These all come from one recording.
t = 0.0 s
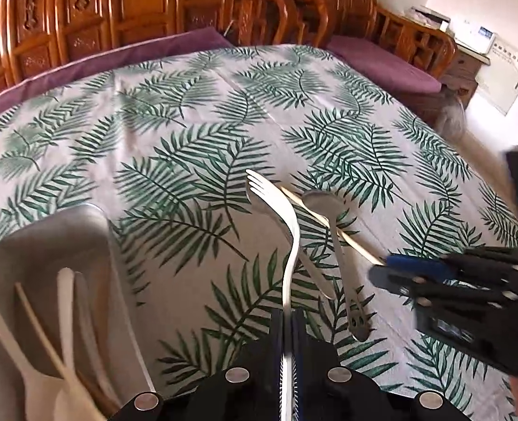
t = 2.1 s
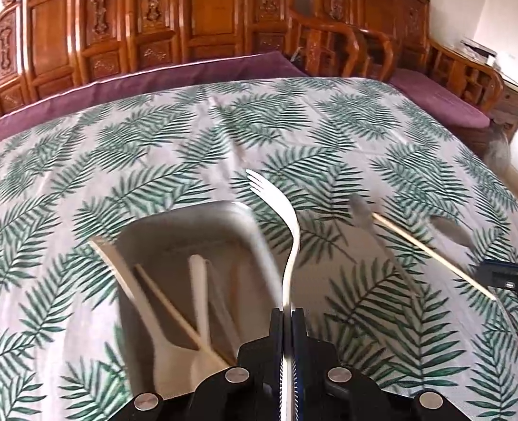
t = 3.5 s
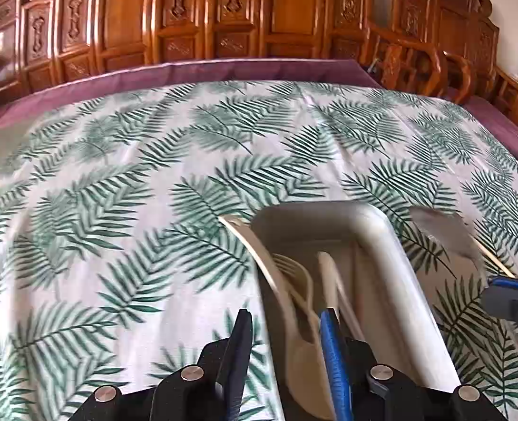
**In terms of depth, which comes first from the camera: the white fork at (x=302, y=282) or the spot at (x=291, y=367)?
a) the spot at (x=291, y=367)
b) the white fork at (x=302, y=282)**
a

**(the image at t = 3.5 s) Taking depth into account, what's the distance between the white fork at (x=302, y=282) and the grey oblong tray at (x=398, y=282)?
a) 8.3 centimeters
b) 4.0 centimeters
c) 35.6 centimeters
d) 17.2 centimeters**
a

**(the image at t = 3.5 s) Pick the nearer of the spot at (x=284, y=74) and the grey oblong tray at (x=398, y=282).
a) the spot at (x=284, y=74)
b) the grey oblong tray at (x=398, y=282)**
b

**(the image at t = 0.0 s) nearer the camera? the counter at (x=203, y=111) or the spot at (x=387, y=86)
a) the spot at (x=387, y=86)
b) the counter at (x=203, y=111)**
b

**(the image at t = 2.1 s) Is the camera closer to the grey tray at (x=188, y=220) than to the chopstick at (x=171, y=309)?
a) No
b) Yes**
a

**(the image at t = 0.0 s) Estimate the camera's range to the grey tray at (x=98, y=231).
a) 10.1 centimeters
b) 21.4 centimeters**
b

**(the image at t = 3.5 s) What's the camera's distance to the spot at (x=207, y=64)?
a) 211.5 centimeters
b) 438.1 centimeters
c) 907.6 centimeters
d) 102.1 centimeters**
d

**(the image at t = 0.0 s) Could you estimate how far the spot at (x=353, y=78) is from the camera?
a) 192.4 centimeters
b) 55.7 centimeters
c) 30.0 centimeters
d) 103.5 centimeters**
b

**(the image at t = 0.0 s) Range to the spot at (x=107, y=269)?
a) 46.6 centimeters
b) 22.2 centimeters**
b

